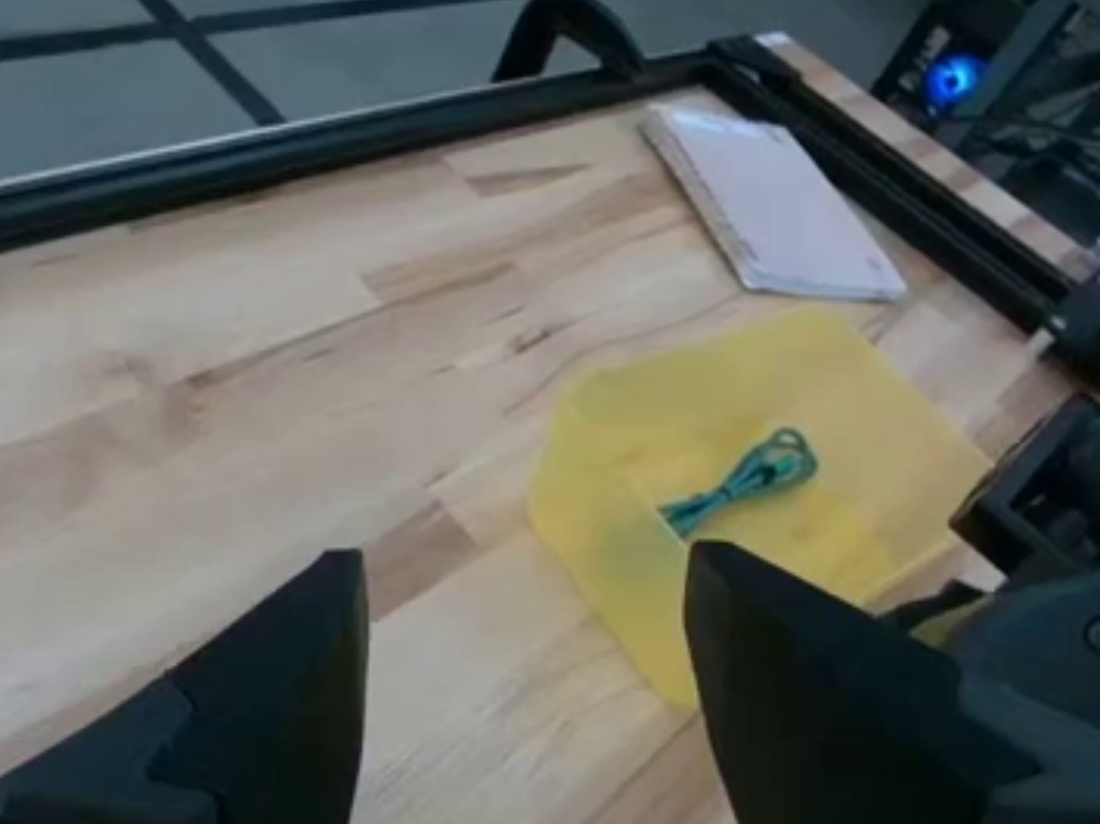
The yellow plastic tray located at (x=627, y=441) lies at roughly 473 mm from the camera.
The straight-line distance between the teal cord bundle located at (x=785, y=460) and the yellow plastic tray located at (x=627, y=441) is 80 mm.
